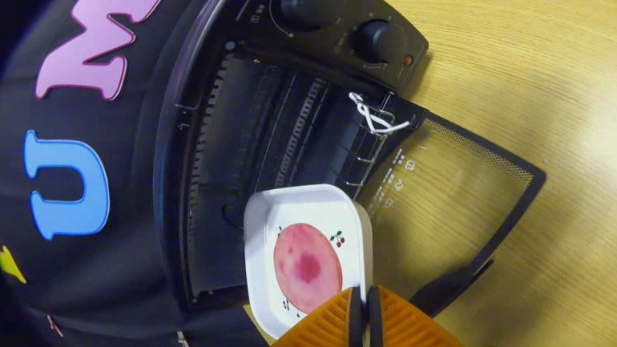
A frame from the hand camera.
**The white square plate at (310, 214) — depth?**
Seen from the camera, the white square plate at (310, 214) lies at a depth of 19.6 cm.

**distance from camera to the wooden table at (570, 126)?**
The wooden table at (570, 126) has a depth from the camera of 11.7 cm.

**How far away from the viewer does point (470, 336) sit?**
The estimated depth of point (470, 336) from the camera is 16.2 cm.

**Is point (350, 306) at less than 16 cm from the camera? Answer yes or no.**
yes

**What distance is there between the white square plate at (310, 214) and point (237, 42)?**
distance from the white square plate at (310, 214) to point (237, 42) is roughly 14.3 cm

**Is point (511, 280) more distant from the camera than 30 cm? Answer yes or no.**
no

